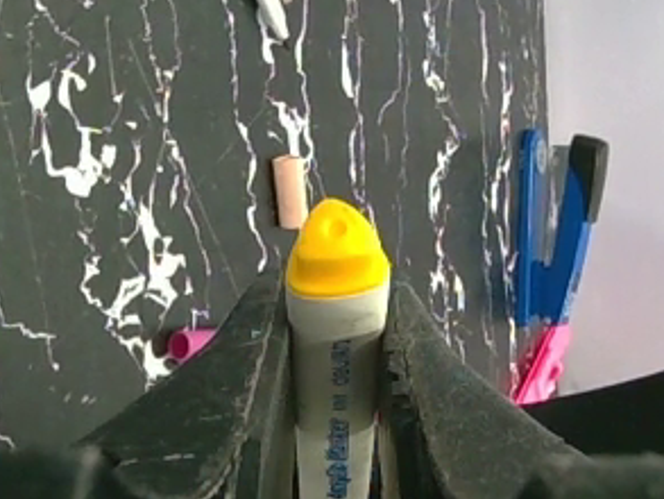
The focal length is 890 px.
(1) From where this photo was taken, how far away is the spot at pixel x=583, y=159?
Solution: About 0.655 m
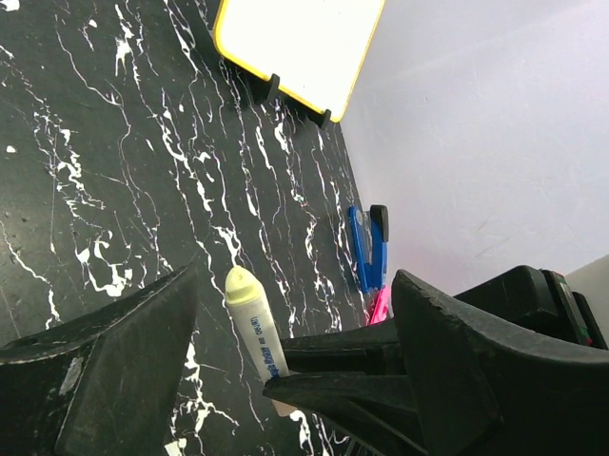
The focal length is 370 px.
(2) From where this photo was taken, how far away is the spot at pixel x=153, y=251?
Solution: About 0.286 m
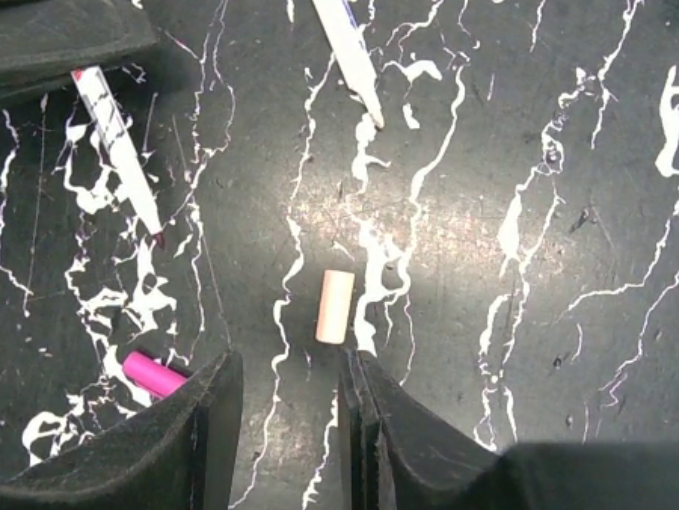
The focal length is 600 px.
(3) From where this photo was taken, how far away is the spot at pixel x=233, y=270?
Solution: About 0.258 m
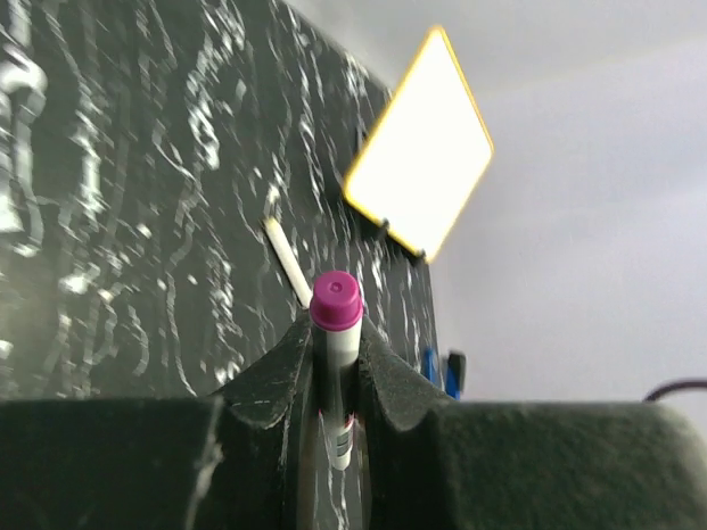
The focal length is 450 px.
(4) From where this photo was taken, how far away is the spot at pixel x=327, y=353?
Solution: About 0.113 m
